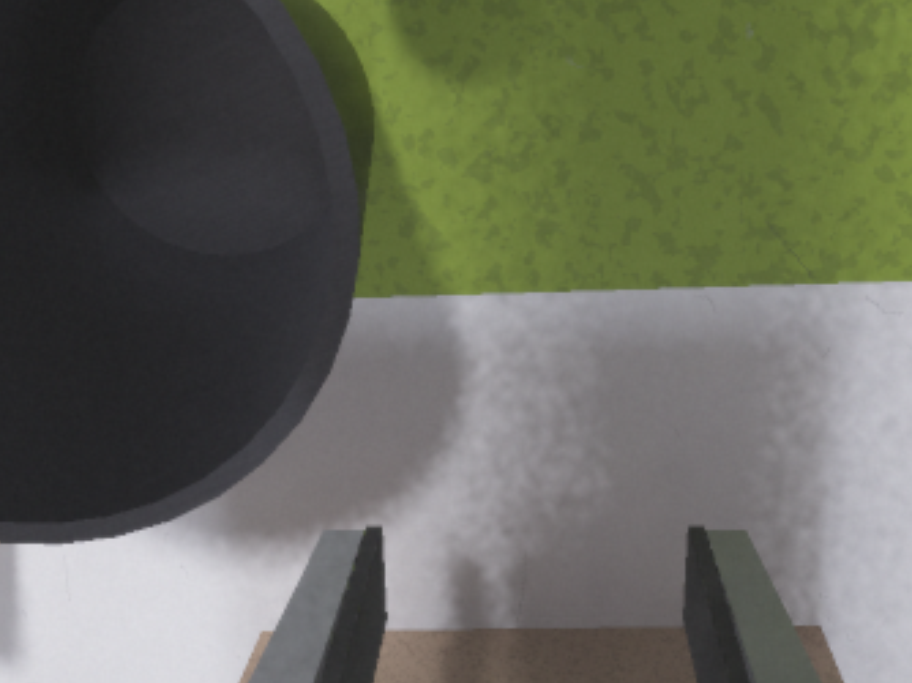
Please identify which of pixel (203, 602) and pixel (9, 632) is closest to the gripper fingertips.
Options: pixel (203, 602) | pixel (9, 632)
pixel (203, 602)
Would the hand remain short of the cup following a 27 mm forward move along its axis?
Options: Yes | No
Yes
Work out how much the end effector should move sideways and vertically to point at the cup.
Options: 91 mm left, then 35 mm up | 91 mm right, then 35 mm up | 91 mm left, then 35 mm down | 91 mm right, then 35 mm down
91 mm left, then 35 mm up
